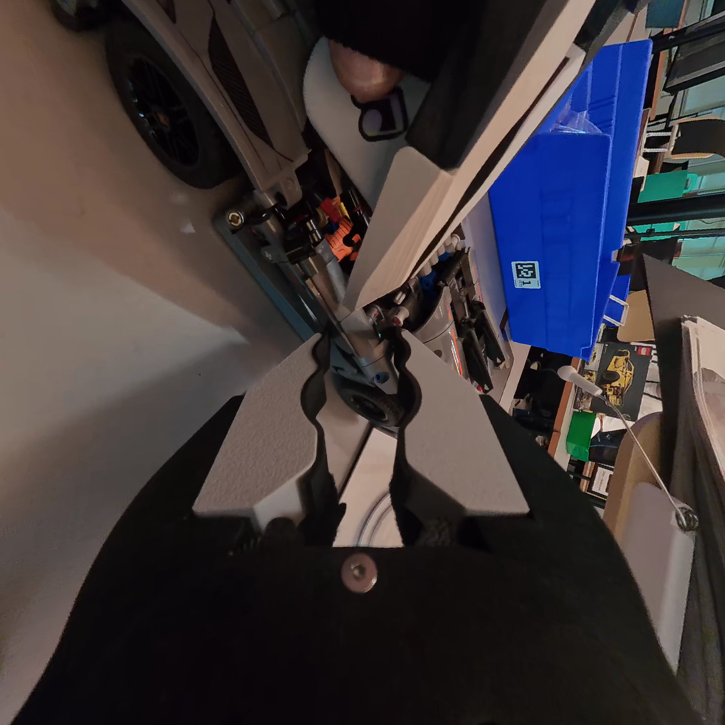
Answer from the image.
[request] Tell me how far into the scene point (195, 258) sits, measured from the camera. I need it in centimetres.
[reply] 13.0 centimetres
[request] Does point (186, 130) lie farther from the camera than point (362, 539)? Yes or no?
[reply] no
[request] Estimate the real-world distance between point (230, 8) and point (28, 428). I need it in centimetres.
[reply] 14.3 centimetres
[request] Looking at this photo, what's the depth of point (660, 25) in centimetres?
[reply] 75.0 centimetres
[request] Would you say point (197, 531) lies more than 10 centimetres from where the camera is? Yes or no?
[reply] no
